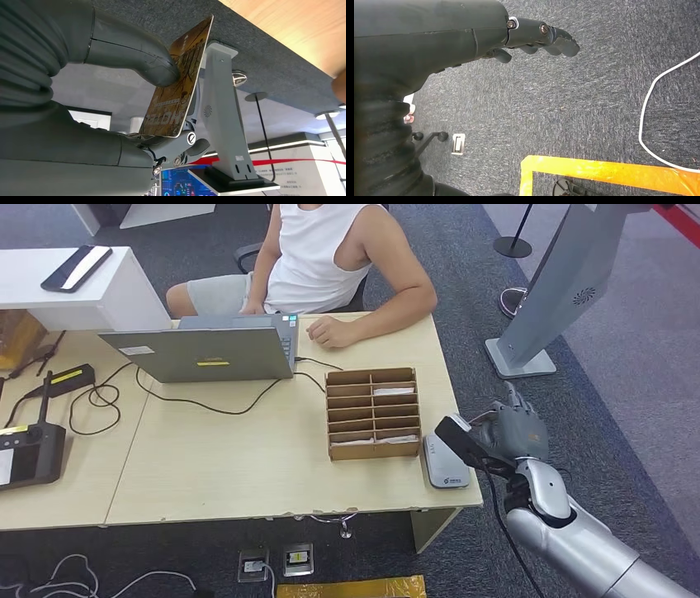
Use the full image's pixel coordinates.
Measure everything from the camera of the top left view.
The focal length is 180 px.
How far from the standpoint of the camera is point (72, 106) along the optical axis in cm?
240.6

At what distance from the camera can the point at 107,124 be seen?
2.703 meters

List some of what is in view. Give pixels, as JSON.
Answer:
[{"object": "brown printed card", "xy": [180, 81]}]
